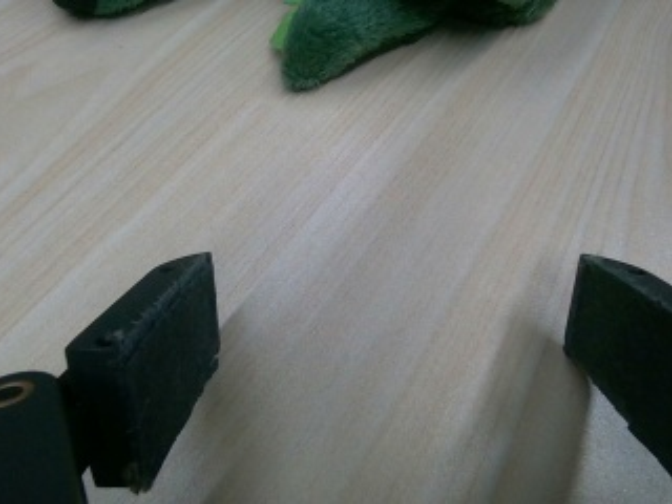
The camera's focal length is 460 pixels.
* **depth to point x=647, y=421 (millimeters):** 65
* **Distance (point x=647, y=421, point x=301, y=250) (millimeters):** 78
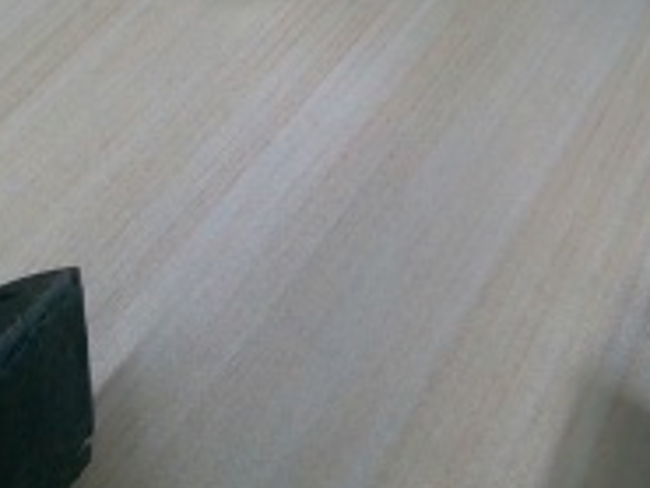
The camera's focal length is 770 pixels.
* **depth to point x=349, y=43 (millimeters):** 137
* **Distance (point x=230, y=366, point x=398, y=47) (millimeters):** 66
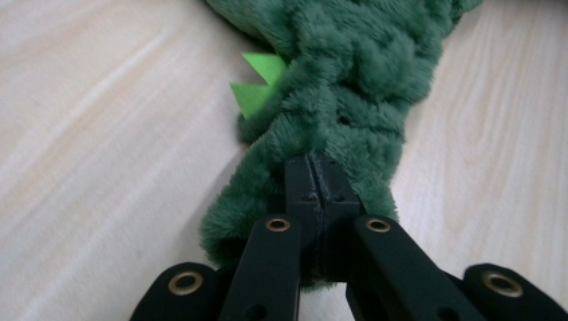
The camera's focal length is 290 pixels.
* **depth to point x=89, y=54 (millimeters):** 127
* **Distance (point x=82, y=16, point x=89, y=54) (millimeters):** 24
